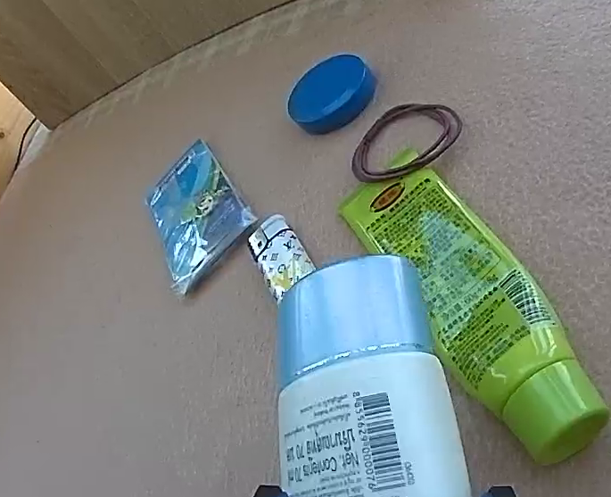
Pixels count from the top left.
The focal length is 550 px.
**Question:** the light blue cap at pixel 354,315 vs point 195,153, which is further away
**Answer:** point 195,153

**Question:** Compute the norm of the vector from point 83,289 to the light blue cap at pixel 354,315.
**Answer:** 12.4 inches

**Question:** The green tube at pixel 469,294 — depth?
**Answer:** 7.2 inches

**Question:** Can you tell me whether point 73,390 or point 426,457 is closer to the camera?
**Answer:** point 426,457

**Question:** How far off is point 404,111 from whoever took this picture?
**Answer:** 10.3 inches

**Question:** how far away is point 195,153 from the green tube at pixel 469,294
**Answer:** 8.9 inches

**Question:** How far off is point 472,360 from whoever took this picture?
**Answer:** 6.5 inches

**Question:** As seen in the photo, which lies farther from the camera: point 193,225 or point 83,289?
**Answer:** point 83,289

